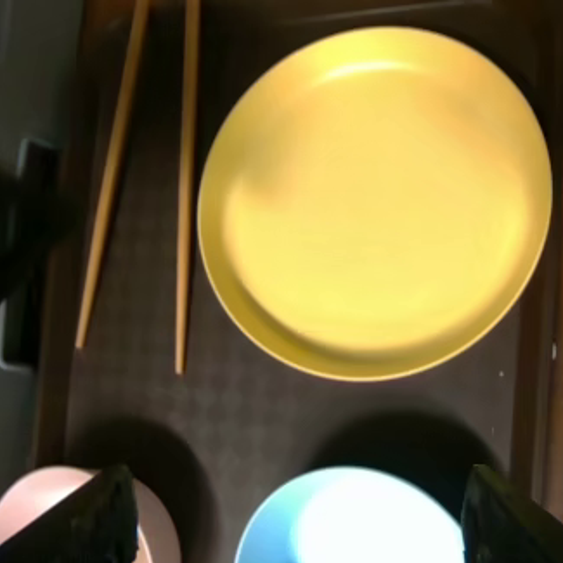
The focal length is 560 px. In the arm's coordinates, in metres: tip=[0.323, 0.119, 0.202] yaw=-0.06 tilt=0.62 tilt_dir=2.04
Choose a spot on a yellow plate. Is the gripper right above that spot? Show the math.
Yellow plate: at (376, 196)
Going straight down, the gripper lands at: (433, 416)
Gap right in the picture ≈ -0.028 m
Gap up in the picture ≈ 0.117 m
Picture right, in the arm's axes = (cos(yaw), sin(yaw)) = (cos(-0.06), sin(-0.06)) = (0.998, -0.060)
Picture up, in the arm's axes = (-sin(yaw), cos(yaw)) = (0.060, 0.998)
Move = gap right * picture right + gap up * picture up = -0.028 * (0.998, -0.060) + 0.117 * (0.060, 0.998) = (-0.021, 0.118) m
New position = tip + move = (0.323, 0.119) + (-0.021, 0.118) = (0.302, 0.237) m
Distance to move = sqrt((-0.021)^2 + 0.118^2) = 0.120 m
Lined up (within 0.02 m)? 0.120 >= 0.02, so no
